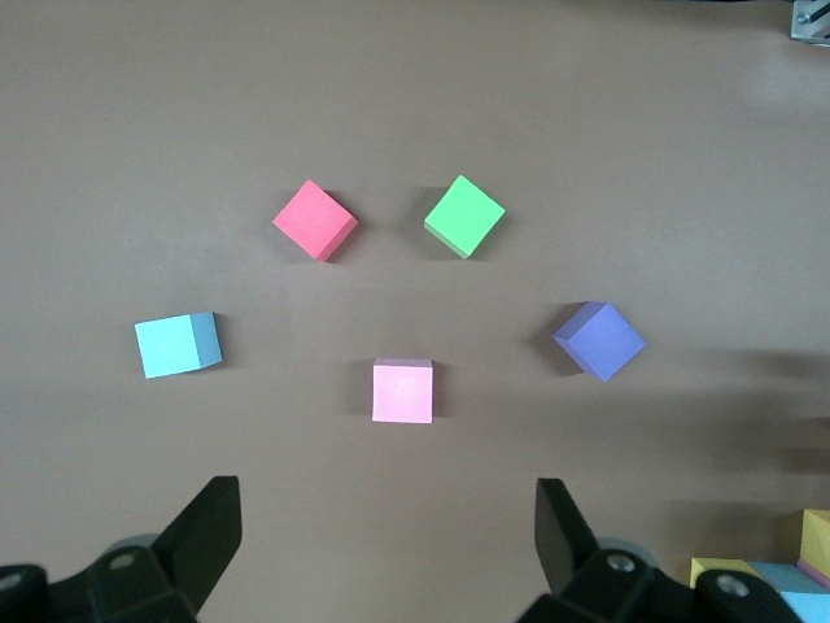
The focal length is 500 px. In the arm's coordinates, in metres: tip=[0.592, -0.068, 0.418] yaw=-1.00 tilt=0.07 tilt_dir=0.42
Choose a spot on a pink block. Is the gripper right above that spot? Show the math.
Pink block: at (315, 221)
Spot straight below the gripper: (406, 370)
Gap right in the image ≈ -0.091 m
Gap up in the image ≈ 0.156 m
Image right, in the arm's axes = (cos(yaw), sin(yaw)) = (cos(-1.00), sin(-1.00)) = (0.540, -0.841)
Image up, in the arm's axes = (-sin(yaw), cos(yaw)) = (0.841, 0.540)
Move = gap right × image right + gap up × image up = -0.091 × (0.540, -0.841) + 0.156 × (0.841, 0.540) = (0.082, 0.161) m
Target = tip + move = (0.592, -0.068) + (0.082, 0.161) = (0.674, 0.093) m
Length of the move = √(0.082² + 0.161²) = 0.181 m
Lined up (within 0.02 m)? 0.181 ≥ 0.02, so no
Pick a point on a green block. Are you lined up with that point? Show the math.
Green block: at (464, 214)
Spot straight below the gripper: (406, 370)
Gap right in the image ≈ 0.063 m
Gap up in the image ≈ 0.159 m
Image right, in the arm's axes = (cos(yaw), sin(yaw)) = (cos(-1.00), sin(-1.00)) = (0.540, -0.841)
Image up, in the arm's axes = (-sin(yaw), cos(yaw)) = (0.841, 0.540)
Move = gap right × image right + gap up × image up = 0.063 × (0.540, -0.841) + 0.159 × (0.841, 0.540) = (0.168, 0.033) m
Target = tip + move = (0.592, -0.068) + (0.168, 0.033) = (0.760, -0.035) m
Length of the move = √(0.168² + 0.033²) = 0.171 m
Lined up (within 0.02 m)? 0.171 ≥ 0.02, so no
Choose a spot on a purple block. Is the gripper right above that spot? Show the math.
Purple block: at (601, 340)
Spot straight below the gripper: (406, 370)
Gap right in the image ≈ 0.205 m
Gap up in the image ≈ 0.027 m
Image right, in the arm's axes = (cos(yaw), sin(yaw)) = (cos(-1.00), sin(-1.00)) = (0.540, -0.841)
Image up, in the arm's axes = (-sin(yaw), cos(yaw)) = (0.841, 0.540)
Move = gap right × image right + gap up × image up = 0.205 × (0.540, -0.841) + 0.027 × (0.841, 0.540) = (0.133, -0.158) m
Target = tip + move = (0.592, -0.068) + (0.133, -0.158) = (0.725, -0.226) m
Length of the move = √(0.133² + (-0.158)²) = 0.207 m
Lined up (within 0.02 m)? 0.207 ≥ 0.02, so no
